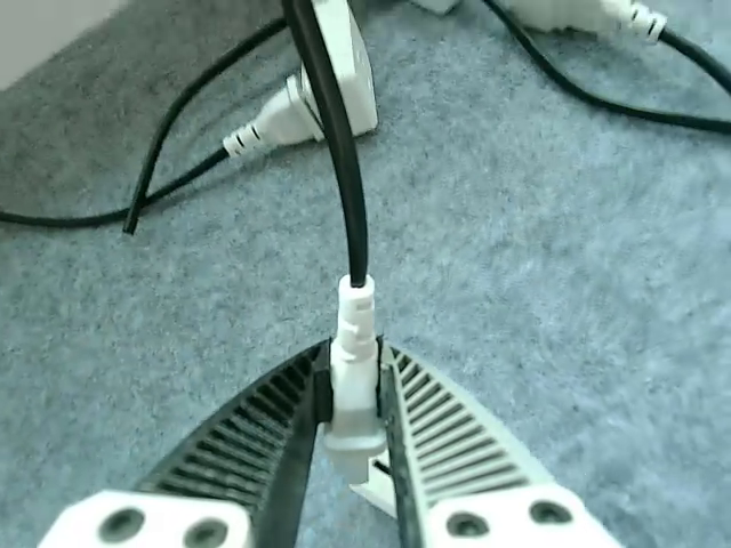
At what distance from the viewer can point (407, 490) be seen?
0.279 feet

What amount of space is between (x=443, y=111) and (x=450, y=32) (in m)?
0.041

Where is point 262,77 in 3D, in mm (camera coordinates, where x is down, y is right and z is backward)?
(-89, -47, -233)

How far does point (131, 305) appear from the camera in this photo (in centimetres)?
20.1

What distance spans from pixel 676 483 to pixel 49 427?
0.670 feet

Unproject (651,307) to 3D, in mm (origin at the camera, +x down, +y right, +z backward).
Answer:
(10, 87, -158)

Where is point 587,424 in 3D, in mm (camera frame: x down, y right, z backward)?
(43, 64, -149)

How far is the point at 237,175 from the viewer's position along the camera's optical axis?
215 mm

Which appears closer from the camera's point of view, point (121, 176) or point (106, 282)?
point (106, 282)

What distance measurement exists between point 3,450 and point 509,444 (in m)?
0.188

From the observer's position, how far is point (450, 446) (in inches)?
3.67

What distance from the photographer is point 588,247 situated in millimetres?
169

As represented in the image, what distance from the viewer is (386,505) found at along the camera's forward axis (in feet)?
0.481

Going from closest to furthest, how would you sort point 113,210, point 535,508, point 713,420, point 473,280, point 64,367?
1. point 535,508
2. point 713,420
3. point 473,280
4. point 64,367
5. point 113,210

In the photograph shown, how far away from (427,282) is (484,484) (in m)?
0.099

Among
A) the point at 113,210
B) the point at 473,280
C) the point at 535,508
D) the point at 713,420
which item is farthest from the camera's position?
the point at 113,210

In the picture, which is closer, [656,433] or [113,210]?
[656,433]

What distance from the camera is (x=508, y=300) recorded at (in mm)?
168

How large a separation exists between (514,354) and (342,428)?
63 mm

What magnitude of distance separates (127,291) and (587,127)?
0.185 meters

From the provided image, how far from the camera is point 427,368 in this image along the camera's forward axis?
118 millimetres

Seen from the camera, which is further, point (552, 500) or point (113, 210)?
point (113, 210)

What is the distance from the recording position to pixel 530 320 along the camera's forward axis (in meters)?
0.164
